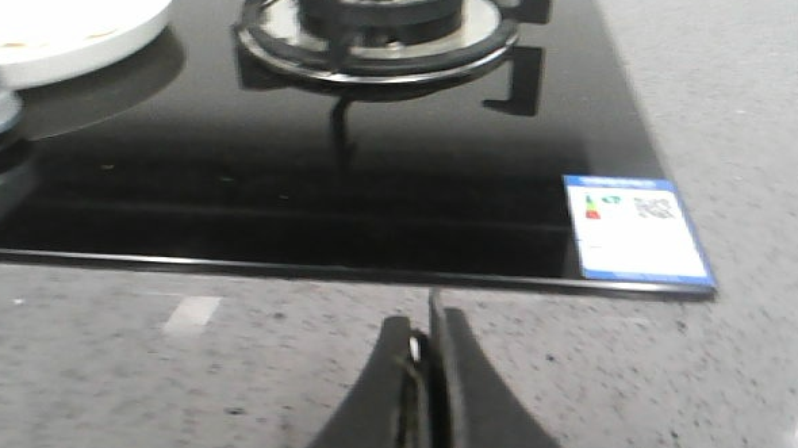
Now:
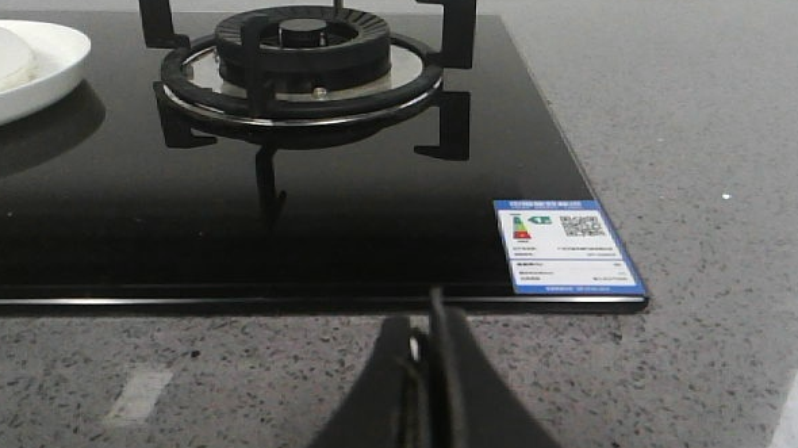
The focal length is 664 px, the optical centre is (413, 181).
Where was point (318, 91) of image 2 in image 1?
[393, 46]
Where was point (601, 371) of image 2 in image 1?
[664, 360]
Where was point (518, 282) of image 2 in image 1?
[586, 265]
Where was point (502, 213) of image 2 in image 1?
[572, 189]
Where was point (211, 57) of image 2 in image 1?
[288, 1]
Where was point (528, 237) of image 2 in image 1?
[598, 217]
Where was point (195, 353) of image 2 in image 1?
[277, 315]
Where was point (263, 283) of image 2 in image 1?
[341, 249]
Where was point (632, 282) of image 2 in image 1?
[702, 271]
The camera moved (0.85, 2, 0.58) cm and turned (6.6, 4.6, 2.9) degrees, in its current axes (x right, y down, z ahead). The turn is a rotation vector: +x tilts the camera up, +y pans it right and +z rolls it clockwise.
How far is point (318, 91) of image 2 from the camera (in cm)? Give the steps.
Match in image 1: (393, 46)
Lens distortion: small
Corrected for the turn = (393, 46) rotated by (-6.6, -4.6, -2.9) degrees = (335, 126)
Parallax in y = 126 - 91 = 35 px
Pixels from centre = 126 - 181 = -55 px
Depth = (focal length * move down - pixels from centre * move ahead) / parallax = (664 * 2 - (-55) * 0.58) / 35 = (1328 - (-31.9)) / 35 = 1359.9 / 35 = 38.9 cm
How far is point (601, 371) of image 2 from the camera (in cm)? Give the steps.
Match in image 1: (664, 360)
Lens distortion: small
Corrected for the turn = (664, 360) rotated by (-6.6, -4.6, -2.9) degrees = (623, 427)
Parallax in y = 427 - 371 = 56 px
Pixels from centre = 427 - 181 = 246 px
Depth = (focal length * move down - pixels from centre * move ahead) / parallax = (664 * 2 - 246 * 0.58) / 56 = (1328 - 142.68) / 56 = 1185.32 / 56 = 21.2 cm
